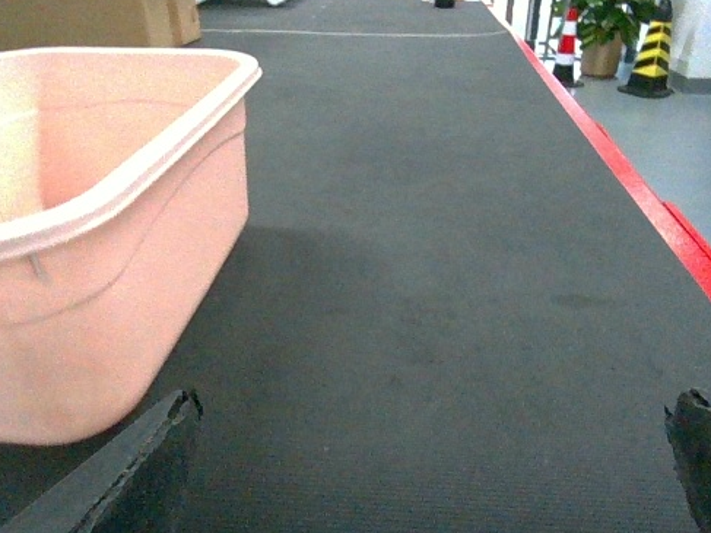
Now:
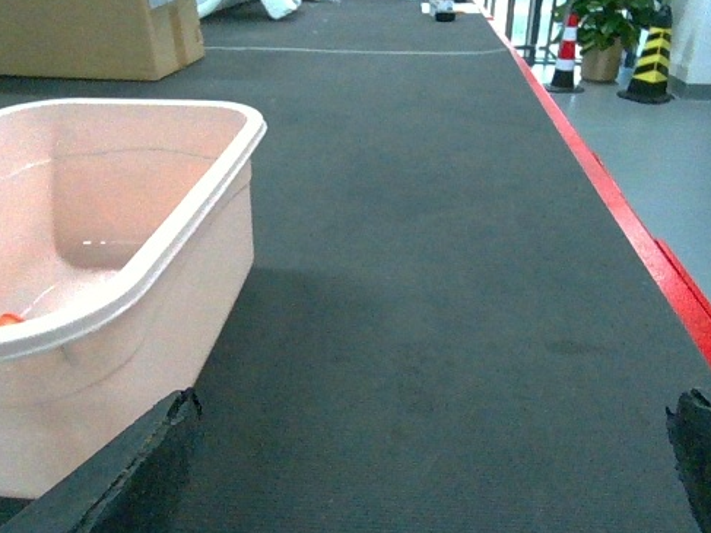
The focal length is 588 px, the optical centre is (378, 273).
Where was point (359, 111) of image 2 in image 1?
[358, 86]
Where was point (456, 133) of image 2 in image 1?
[456, 106]
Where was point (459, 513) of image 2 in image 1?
[462, 460]
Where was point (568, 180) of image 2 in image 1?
[572, 149]
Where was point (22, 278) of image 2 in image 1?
hidden
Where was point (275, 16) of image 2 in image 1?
[273, 2]
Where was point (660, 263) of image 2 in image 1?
[669, 224]
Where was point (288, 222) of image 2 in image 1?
[283, 186]
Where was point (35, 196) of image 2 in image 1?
[19, 148]
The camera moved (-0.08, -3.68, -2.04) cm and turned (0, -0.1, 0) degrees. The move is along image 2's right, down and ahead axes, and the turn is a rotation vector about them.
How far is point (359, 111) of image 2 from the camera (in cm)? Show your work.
Match in image 1: (358, 86)
Lens distortion: small
With the camera's turn undone = (358, 86) rotated by (0, 0.1, 0) degrees = (359, 86)
Disparity in y = 86 - 111 = -25 px
Pixels from centre = 86 - 273 = -187 px
Depth = (focal length × move down - pixels from centre × move ahead) / disparity = (588 × (-3.68) - (-187) × (-2.04)) / (-25) = (-2163.84 - 381.48) / (-25) = -2545.32 / (-25) = 101.8 cm
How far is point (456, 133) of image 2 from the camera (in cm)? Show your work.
Match in image 1: (456, 106)
Lens distortion: small
With the camera's turn undone = (456, 106) rotated by (0, 0.1, 0) degrees = (457, 106)
Disparity in y = 106 - 133 = -27 px
Pixels from centre = 106 - 273 = -167 px
Depth = (focal length × move down - pixels from centre × move ahead) / disparity = (588 × (-3.68) - (-167) × (-2.04)) / (-27) = (-2163.84 - 340.68) / (-27) = -2504.52 / (-27) = 92.8 cm
